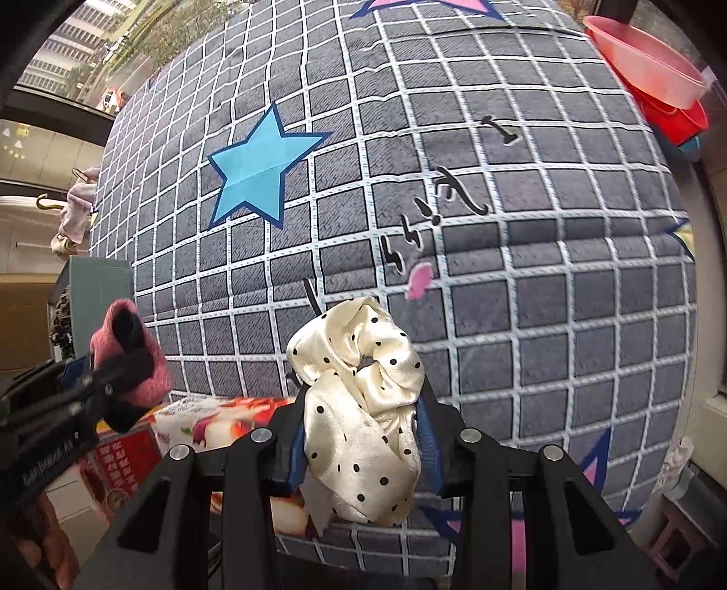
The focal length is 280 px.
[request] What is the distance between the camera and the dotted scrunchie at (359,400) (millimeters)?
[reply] 96 millimeters
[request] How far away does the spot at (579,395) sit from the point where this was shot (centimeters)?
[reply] 14.9 centimeters
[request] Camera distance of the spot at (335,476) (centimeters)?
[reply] 8.2 centimeters
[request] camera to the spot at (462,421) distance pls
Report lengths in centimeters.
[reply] 8.5 centimeters
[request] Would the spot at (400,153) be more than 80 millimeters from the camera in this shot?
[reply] yes
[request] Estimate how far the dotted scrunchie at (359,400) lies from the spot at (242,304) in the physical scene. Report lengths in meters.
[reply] 0.160 meters
